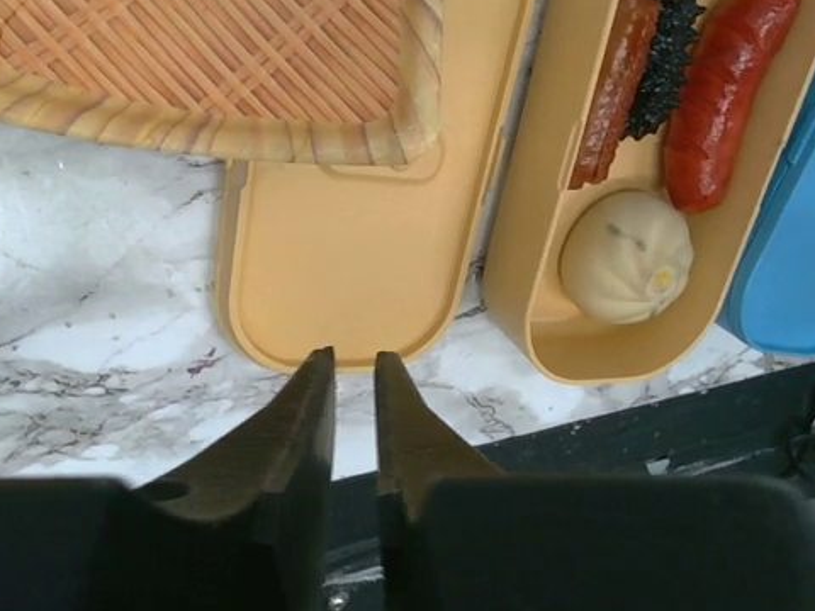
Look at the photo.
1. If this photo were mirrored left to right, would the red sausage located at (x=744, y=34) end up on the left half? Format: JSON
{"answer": "yes"}
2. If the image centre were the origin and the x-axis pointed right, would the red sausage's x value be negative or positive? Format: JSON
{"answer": "positive"}
